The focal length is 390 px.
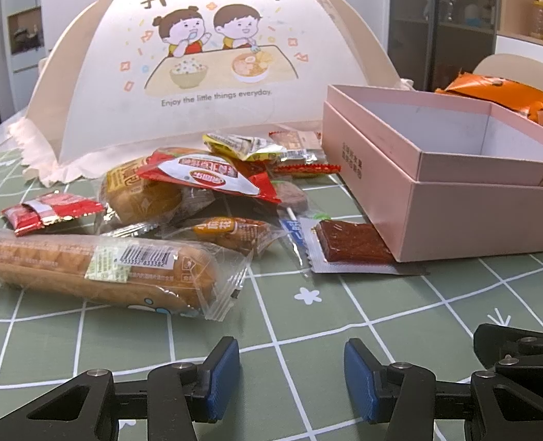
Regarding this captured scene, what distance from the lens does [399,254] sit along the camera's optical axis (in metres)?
0.21

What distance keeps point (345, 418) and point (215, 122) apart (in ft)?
1.08

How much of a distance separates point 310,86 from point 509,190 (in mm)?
266

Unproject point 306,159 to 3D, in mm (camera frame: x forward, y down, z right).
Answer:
(325, -52, 29)

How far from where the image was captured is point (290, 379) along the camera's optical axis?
153mm

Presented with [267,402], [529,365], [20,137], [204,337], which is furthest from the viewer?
[20,137]

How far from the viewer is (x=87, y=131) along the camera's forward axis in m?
0.38

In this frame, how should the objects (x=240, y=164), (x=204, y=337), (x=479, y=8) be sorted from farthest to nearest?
(x=479, y=8)
(x=240, y=164)
(x=204, y=337)

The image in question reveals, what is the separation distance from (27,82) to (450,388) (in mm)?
4313

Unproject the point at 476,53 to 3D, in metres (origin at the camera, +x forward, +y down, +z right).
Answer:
(1.300, -0.700, 0.811)

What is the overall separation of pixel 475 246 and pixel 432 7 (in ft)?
5.61

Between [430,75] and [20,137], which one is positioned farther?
[430,75]

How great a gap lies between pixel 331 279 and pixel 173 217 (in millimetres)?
112

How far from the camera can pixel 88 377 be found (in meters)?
0.08

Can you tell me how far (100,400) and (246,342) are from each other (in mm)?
102

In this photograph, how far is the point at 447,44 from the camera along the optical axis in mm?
1459

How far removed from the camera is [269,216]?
268 mm

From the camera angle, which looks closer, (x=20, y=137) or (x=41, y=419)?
(x=41, y=419)

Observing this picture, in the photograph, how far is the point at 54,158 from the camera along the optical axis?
1.274 ft

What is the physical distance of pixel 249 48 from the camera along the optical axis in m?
0.41

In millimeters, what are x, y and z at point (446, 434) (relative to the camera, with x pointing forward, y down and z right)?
(123, 83, 69)

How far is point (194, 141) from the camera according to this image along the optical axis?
39.0 centimetres

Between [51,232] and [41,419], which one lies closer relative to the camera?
[41,419]
